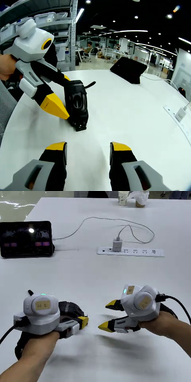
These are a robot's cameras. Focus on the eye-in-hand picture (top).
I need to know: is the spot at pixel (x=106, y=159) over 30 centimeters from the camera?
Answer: no
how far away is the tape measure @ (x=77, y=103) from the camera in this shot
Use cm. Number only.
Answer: 15.6
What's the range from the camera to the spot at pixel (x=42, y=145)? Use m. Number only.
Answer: 0.125
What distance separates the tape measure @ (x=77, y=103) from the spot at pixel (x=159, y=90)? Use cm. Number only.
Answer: 51.0
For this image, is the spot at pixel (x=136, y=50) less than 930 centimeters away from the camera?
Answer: yes
